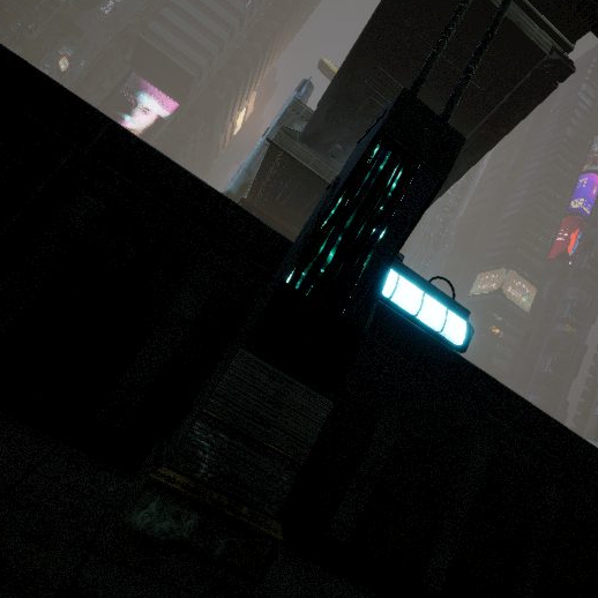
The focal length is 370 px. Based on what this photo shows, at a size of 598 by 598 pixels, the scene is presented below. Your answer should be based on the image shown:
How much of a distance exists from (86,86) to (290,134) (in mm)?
60580

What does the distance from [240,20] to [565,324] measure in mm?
79779

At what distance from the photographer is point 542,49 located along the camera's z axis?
9169 mm

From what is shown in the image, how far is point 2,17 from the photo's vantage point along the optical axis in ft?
167

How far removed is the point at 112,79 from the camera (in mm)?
56237

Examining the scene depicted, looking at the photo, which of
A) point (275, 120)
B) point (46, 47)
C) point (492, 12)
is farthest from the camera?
point (46, 47)

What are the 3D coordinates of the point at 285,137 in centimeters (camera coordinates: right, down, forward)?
(-45, -543, 1227)

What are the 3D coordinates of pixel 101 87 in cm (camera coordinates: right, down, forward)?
(-3010, -3230, 5545)

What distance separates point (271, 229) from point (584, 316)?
90.2m

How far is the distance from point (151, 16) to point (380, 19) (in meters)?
67.3

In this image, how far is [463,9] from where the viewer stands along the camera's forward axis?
2.93 meters

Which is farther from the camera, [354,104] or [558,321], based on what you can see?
[558,321]

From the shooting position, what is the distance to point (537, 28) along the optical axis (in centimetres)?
919

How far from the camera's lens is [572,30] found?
904 centimetres

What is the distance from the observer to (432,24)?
940cm

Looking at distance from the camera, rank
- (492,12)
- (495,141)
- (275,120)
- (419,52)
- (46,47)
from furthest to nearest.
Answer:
(46,47) → (275,120) → (495,141) → (419,52) → (492,12)

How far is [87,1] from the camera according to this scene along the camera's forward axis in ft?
186

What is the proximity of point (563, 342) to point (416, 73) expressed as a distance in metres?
79.1

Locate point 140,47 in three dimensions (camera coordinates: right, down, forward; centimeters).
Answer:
(-2283, -3619, 5227)

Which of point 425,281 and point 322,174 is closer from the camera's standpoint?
point 425,281

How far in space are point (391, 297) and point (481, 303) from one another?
274 feet

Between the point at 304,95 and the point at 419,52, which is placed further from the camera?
the point at 304,95

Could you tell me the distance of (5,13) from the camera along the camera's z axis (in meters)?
51.0
